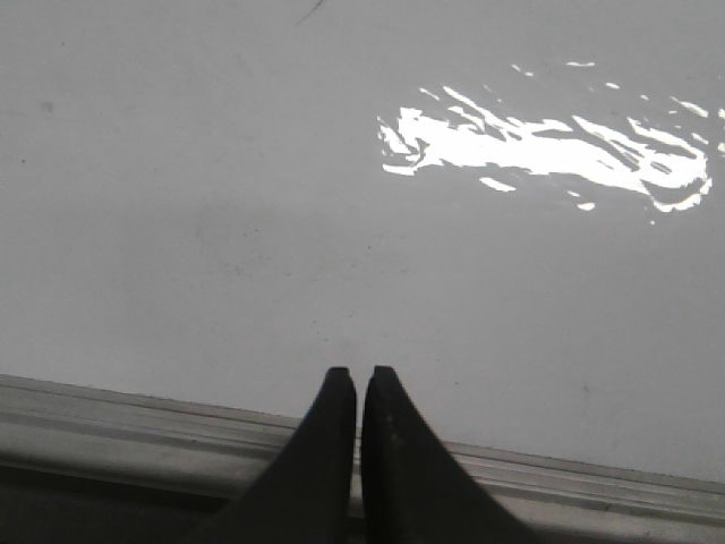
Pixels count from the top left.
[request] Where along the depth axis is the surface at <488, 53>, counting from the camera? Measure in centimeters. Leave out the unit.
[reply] 18
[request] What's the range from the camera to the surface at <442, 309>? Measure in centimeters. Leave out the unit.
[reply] 17
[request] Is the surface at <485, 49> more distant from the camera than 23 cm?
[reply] No
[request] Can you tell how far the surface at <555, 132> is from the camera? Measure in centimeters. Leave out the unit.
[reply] 18
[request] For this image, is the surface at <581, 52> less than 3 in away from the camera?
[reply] No
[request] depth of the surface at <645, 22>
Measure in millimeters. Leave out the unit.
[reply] 183
